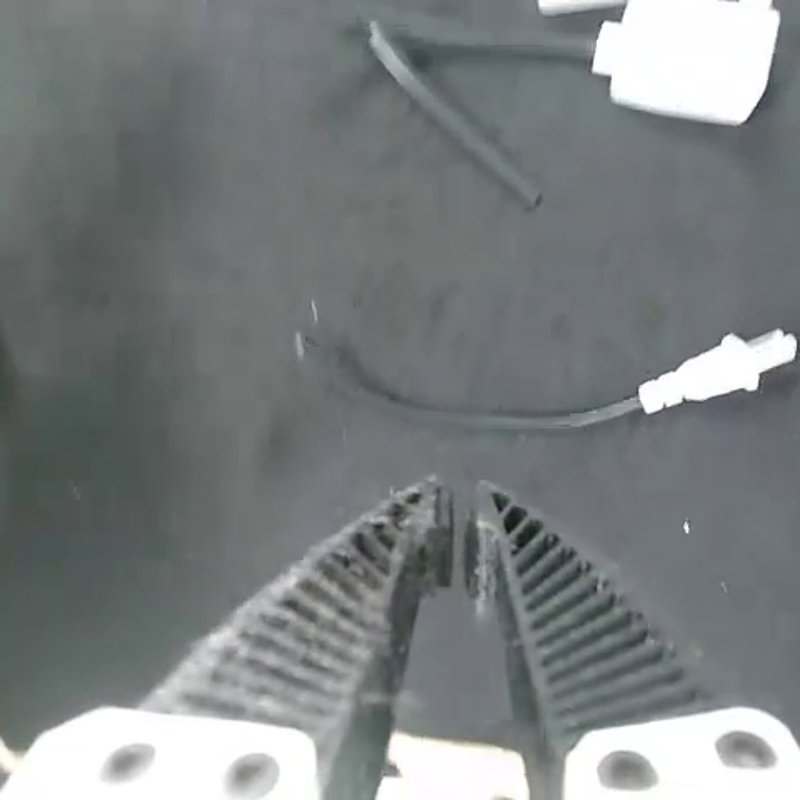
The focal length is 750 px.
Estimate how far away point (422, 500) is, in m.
0.12
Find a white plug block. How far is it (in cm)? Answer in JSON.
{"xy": [692, 59], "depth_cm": 25.6}
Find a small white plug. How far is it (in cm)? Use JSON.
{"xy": [729, 367], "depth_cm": 26.7}
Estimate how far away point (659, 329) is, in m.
0.27
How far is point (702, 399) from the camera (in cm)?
26.8
